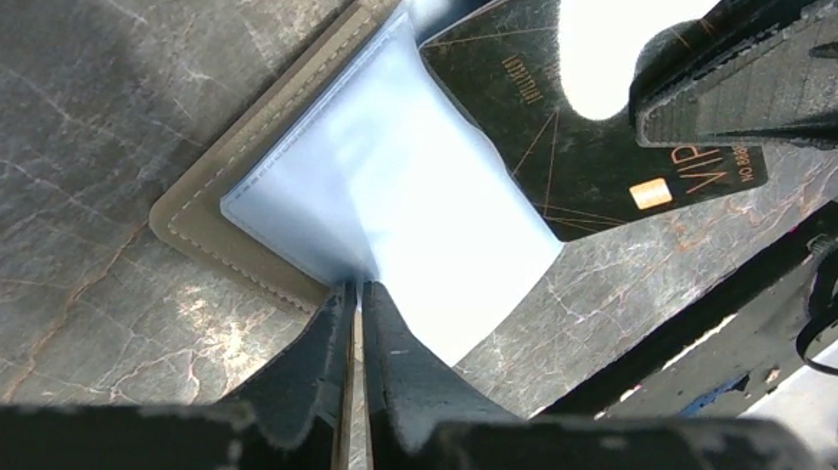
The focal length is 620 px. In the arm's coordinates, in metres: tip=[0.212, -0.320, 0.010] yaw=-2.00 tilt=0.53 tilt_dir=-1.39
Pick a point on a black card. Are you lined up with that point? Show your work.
Black card: at (538, 60)
Spot straight below the gripper: (346, 283)
Gap right in the image: about 0.036 m
Gap up in the image: about 0.055 m
Image right, in the arm's axes = (cos(yaw), sin(yaw)) = (cos(-2.00), sin(-2.00)) = (-0.416, -0.909)
Image up, in the arm's axes = (-sin(yaw), cos(yaw)) = (0.909, -0.416)
Move = gap right * image right + gap up * image up = 0.036 * (-0.416, -0.909) + 0.055 * (0.909, -0.416) = (0.035, -0.056) m
Goal = tip + move = (0.212, -0.320) + (0.035, -0.056) = (0.247, -0.376) m
Length of the move = sqrt(0.035^2 + (-0.056)^2) = 0.066 m
Lined up (within 0.02 m)? 0.066 >= 0.02, so no
